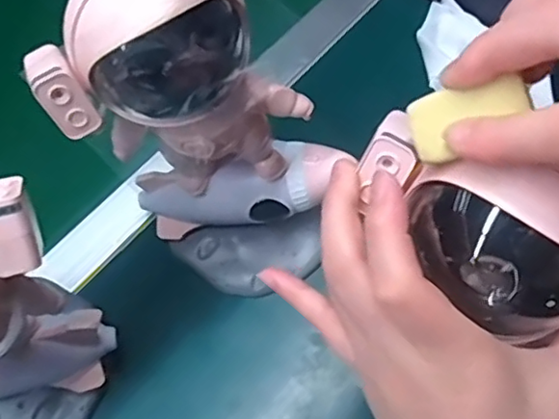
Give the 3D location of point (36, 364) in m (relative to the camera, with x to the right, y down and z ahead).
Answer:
(-0.146, 0.093, 0.381)

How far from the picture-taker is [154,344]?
429mm

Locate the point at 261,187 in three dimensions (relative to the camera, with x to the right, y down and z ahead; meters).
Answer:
(-0.012, -0.015, 0.407)

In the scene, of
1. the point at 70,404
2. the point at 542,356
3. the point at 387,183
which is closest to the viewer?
the point at 387,183

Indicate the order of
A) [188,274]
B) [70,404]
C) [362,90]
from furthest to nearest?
[362,90]
[188,274]
[70,404]

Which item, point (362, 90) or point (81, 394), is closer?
point (81, 394)

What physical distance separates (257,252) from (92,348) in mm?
124

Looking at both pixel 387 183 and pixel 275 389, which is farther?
pixel 275 389

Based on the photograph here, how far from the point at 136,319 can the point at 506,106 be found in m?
0.310

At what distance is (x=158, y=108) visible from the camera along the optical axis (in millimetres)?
303

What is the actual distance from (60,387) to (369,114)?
30.5cm

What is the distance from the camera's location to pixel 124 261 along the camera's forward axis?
17.54 inches

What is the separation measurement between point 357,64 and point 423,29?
6.5cm

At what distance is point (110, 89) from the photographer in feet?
0.963

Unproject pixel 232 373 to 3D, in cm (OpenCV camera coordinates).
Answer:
(-3.1, 11.1, 42.0)

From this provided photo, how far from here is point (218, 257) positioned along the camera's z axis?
444 millimetres

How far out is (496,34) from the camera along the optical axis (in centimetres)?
18.9

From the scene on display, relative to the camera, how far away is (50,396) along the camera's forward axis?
399 millimetres

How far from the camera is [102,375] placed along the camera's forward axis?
0.401 m

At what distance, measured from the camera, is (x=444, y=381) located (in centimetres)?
21.2

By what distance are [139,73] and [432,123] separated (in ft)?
0.485

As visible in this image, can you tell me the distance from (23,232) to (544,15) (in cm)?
21.7

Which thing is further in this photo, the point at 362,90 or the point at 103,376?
the point at 362,90
